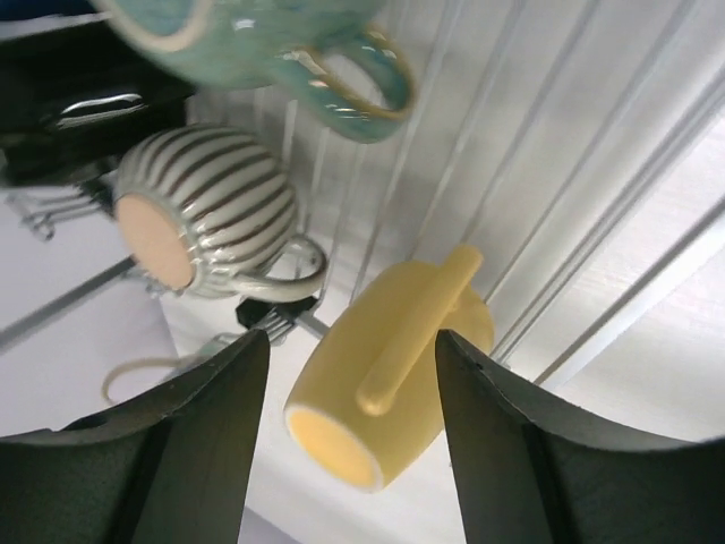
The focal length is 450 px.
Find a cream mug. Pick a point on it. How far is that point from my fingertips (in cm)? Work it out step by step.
Where the fingertips would meet: at (351, 336), depth: about 14.9 cm
Cream mug: at (205, 198), depth: about 22.3 cm
Forward = object depth - fingertip depth = 22.3 - 14.9 = 7.4 cm
Right of the fingertips: about -7.5 cm
Down from the fingertips: about -5.9 cm
Distance = sqrt(forward^2 + right^2 + down^2) = sqrt(7.4^2 + (-7.5)^2 + (-5.9)^2) = 12.1 cm
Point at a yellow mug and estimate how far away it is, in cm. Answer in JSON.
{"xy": [364, 413], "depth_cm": 18.5}
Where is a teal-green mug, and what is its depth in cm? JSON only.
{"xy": [228, 44], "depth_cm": 13.8}
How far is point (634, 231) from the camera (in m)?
0.22
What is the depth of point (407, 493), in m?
0.52
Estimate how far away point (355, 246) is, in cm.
32.7
